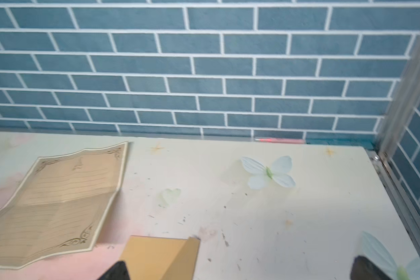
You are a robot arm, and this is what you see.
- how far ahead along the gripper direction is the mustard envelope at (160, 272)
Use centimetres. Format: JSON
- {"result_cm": 14.4}
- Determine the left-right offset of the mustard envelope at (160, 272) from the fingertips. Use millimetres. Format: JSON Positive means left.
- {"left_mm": 104}
